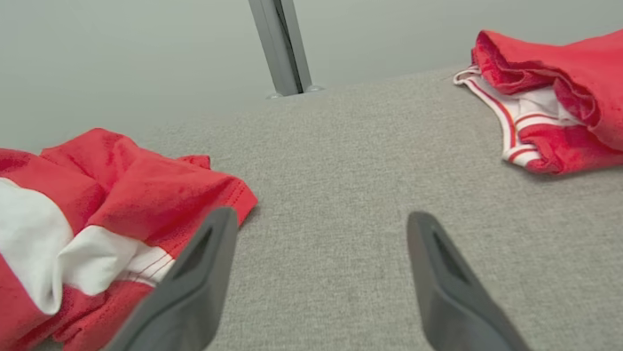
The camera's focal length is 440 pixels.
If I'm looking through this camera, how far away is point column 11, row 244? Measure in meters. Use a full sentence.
The z-distance from the camera to point column 11, row 244 is 0.204 m.
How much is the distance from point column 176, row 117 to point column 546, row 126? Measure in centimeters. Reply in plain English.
Straight-line distance, point column 176, row 117 to point column 546, row 126: 64.6 cm.
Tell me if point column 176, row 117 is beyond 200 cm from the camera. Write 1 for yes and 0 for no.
0
